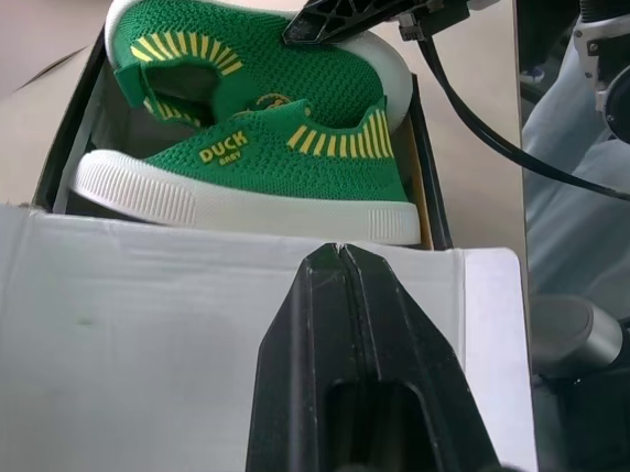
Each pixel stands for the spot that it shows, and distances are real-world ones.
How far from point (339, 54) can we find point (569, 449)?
367mm

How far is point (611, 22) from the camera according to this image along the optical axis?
0.244 meters

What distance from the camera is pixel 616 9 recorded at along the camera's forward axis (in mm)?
241

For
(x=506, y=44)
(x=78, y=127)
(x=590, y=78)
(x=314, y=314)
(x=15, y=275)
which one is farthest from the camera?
(x=506, y=44)

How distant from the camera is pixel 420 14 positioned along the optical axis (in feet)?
0.741

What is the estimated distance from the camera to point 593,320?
1.360 ft

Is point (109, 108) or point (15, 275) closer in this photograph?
point (15, 275)

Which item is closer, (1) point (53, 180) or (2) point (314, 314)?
(2) point (314, 314)

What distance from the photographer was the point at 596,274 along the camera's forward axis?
86.7 centimetres

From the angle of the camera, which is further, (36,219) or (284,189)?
(284,189)

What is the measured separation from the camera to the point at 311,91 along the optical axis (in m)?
0.224

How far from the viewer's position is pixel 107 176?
17.0 centimetres

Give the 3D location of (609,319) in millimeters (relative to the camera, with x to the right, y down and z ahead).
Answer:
(285, 81, 423)

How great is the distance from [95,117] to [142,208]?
7.9 cm

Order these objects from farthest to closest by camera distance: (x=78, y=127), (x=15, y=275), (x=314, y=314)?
1. (x=78, y=127)
2. (x=15, y=275)
3. (x=314, y=314)

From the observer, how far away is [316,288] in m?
0.072

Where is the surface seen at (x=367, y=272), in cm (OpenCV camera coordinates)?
(0.9, 0.6, 7.7)

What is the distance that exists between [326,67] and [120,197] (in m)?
0.127

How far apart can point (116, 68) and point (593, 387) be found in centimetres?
43.3

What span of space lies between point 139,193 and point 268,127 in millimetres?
66

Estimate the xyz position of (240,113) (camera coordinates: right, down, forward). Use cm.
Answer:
(-3.4, -5.6, 19.8)

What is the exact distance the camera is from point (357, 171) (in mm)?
207

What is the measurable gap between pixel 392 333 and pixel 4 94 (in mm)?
313
